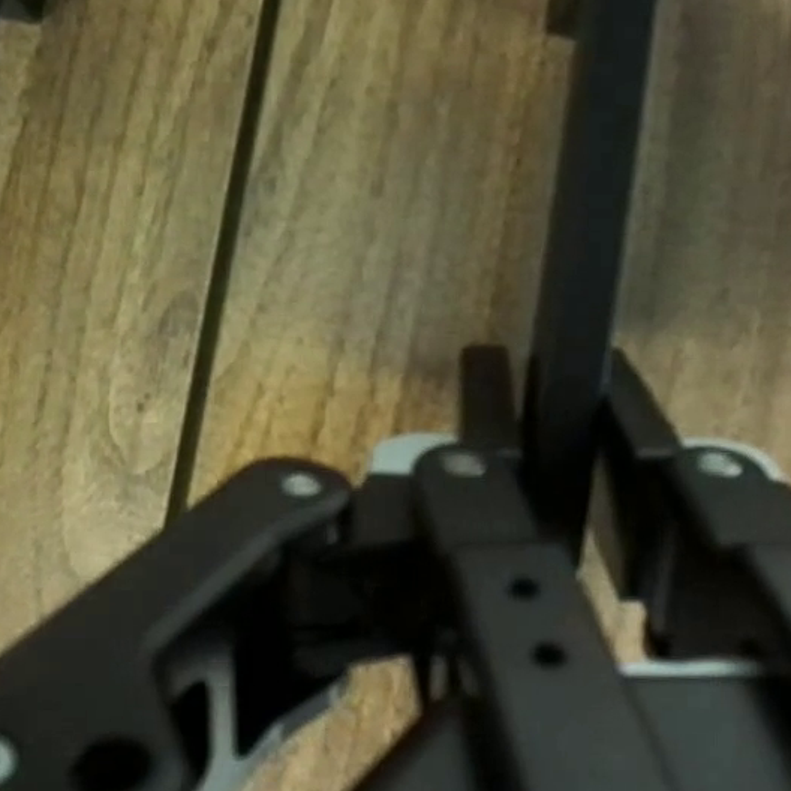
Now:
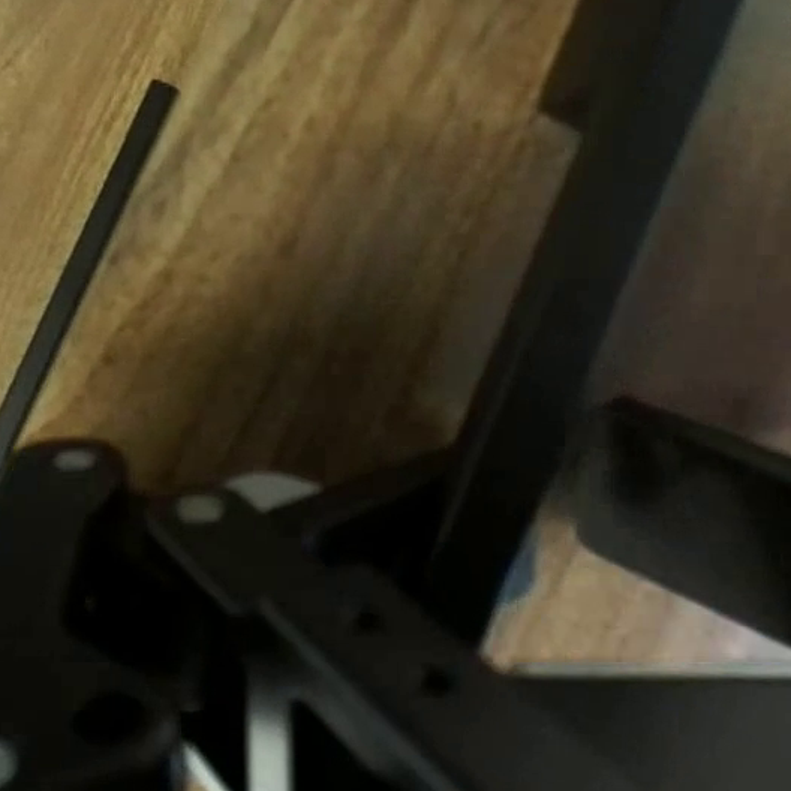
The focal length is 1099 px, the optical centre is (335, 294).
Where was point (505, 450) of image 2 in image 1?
on the gripper
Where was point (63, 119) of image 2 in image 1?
out of view
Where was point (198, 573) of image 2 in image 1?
on the gripper
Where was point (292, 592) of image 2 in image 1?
on the gripper
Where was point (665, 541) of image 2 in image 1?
on the gripper
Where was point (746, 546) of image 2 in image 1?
on the gripper
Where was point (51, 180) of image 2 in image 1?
out of view
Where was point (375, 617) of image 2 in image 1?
on the gripper
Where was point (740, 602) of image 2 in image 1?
on the gripper
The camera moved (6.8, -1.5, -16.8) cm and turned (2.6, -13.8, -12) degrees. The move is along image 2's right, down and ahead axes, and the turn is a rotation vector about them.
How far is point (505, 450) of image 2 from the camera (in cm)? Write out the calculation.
Same point in image 1: it moves with the camera, so can't triangulate
Estimated depth ≈ 11.5 cm
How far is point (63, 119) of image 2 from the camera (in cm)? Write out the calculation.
Same point in image 1: out of view, so can't triangulate
Estimated depth ≈ 42.0 cm
